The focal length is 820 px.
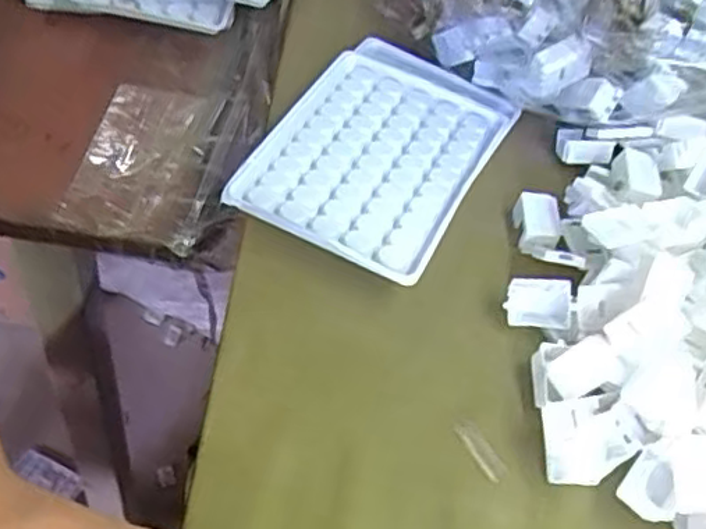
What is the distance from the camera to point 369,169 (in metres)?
0.376

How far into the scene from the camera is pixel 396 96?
0.409 m

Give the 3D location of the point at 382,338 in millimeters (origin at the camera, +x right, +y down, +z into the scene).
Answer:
(12, 31, 344)

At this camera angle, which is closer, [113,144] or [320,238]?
[320,238]

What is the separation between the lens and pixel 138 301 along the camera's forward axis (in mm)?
1139

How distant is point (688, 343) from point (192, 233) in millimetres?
238

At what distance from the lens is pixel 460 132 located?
0.401m

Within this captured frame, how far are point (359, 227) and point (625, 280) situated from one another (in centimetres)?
11.1

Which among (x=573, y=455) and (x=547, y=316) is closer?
(x=573, y=455)

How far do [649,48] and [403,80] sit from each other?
0.385 ft

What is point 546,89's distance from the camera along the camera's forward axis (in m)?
0.394

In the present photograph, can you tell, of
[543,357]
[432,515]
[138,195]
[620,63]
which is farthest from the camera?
[138,195]

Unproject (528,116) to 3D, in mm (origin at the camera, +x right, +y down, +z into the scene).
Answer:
(89, -75, 416)

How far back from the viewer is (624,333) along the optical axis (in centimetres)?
31.6

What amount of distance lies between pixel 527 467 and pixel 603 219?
0.108m

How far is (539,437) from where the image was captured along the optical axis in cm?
32.1

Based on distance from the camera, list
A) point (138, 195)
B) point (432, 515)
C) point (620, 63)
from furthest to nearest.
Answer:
1. point (138, 195)
2. point (620, 63)
3. point (432, 515)

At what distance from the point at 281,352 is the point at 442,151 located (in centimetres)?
13.0

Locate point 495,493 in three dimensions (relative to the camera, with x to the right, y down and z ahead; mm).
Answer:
(53, 85, 304)

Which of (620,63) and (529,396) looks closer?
(529,396)

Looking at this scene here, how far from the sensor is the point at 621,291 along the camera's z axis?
33.2 cm

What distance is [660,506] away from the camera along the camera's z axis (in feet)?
0.967

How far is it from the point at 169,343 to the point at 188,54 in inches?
29.51
